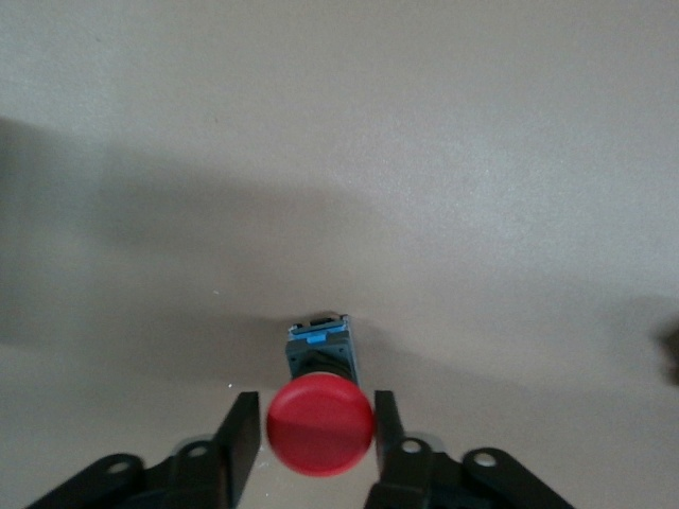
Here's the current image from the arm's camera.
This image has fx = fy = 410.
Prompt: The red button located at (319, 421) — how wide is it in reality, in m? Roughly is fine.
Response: 0.04 m

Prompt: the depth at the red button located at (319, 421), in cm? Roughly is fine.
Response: 14 cm

